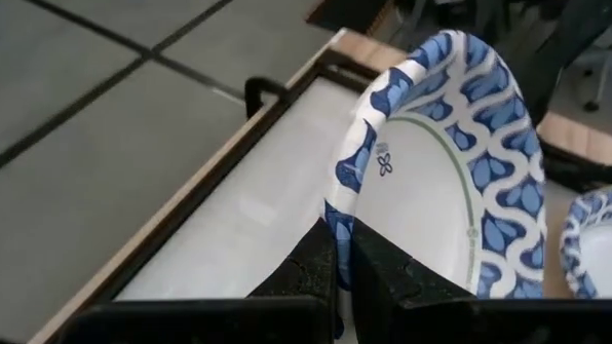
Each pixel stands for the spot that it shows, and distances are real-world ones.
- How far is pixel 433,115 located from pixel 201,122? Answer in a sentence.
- As the crow flies, pixel 433,115 to pixel 201,122 is 1674 millimeters.
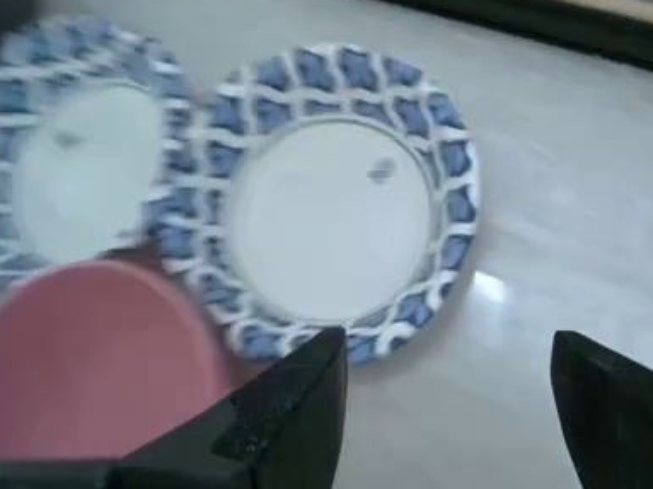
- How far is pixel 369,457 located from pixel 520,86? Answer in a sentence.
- As the crow flies, pixel 369,457 to pixel 520,86 is 253 millimeters.
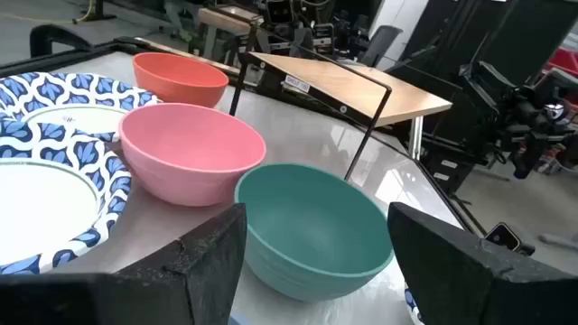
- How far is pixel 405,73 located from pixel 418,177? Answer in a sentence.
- As the crow flies, pixel 405,73 to pixel 418,177 is 280 millimeters.
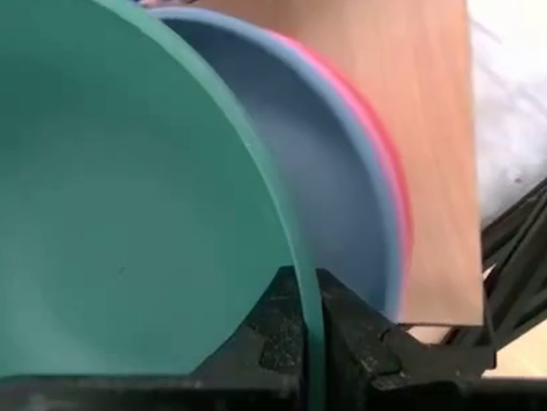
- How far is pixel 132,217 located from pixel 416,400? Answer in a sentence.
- As the crow flies, pixel 132,217 to pixel 416,400 is 108 millimeters.
